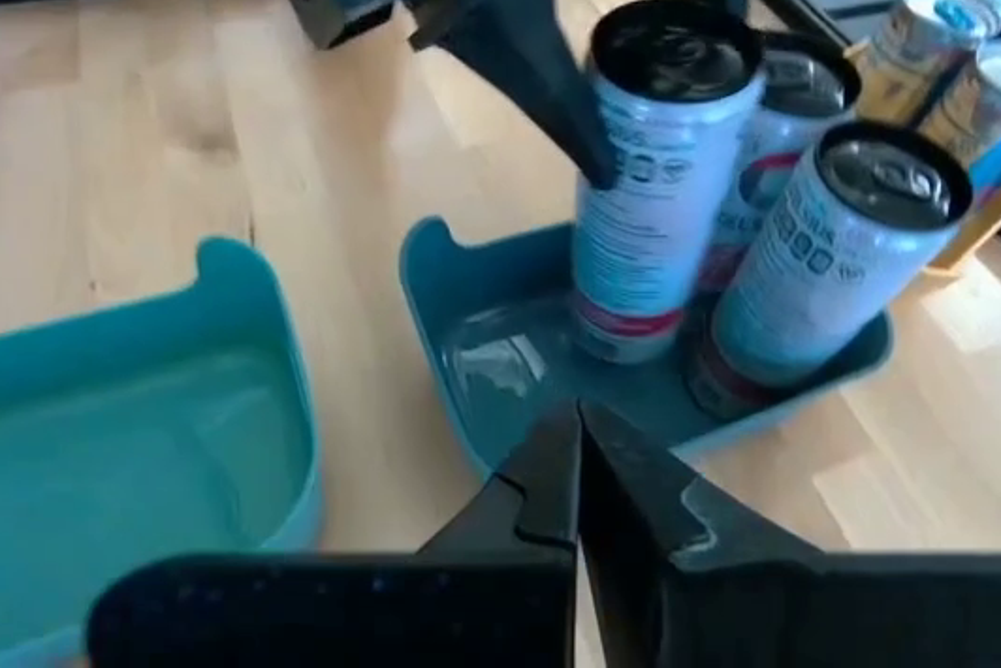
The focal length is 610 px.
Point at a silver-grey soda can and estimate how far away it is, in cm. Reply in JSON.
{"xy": [870, 209], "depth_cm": 20.0}
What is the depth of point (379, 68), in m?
0.468
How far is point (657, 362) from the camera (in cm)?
34.3
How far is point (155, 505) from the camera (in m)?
0.278
